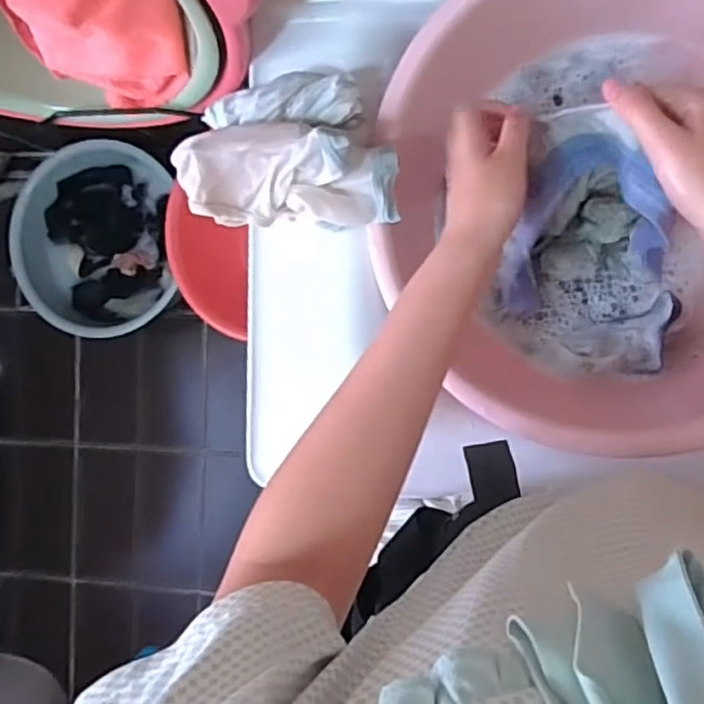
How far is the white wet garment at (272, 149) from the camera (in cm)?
48.5
